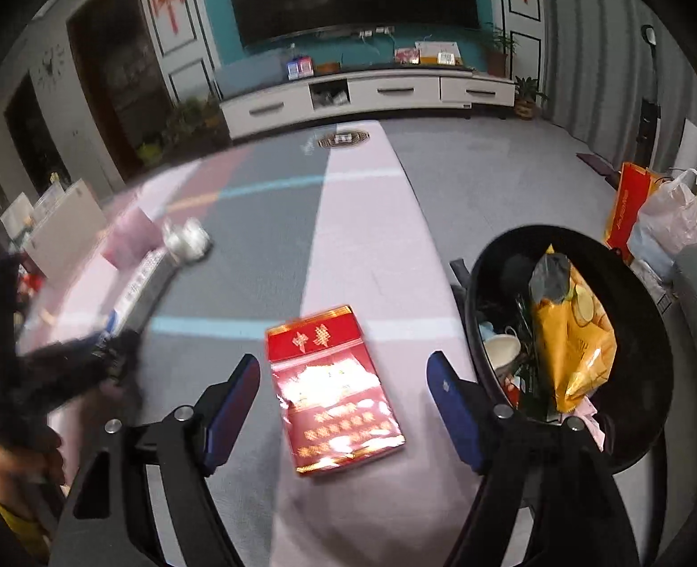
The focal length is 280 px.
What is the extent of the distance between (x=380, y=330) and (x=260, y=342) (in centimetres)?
8.5

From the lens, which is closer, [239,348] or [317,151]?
[239,348]

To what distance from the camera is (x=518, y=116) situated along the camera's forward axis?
160.5 cm

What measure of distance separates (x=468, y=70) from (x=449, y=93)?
24.8cm

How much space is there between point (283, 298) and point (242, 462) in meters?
0.125

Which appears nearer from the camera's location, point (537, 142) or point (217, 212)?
point (217, 212)

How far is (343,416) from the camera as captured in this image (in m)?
0.126

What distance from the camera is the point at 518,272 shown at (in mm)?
227

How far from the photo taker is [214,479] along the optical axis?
12.4 cm

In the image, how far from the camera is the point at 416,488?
113 millimetres

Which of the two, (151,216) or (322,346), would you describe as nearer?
(322,346)

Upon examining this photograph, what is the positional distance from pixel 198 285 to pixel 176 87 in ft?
7.486

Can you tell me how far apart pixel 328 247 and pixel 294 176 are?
15.7 centimetres

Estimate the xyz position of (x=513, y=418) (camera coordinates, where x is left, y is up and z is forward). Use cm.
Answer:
(-5.2, -4.2, 6.7)

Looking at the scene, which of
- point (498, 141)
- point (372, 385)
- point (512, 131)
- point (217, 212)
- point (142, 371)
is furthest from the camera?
point (512, 131)

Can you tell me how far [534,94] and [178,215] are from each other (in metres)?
2.581

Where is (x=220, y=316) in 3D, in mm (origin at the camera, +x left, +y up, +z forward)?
(104, -27, 206)

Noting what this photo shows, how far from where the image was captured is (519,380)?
0.661 feet

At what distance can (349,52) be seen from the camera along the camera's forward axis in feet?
4.632

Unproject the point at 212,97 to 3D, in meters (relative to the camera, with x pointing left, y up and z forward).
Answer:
(0.983, 1.354, 1.484)

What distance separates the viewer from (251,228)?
0.276 meters

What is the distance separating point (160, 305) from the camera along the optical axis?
0.225m

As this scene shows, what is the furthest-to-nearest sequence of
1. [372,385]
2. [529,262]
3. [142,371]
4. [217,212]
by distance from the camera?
[217,212] > [529,262] > [142,371] > [372,385]
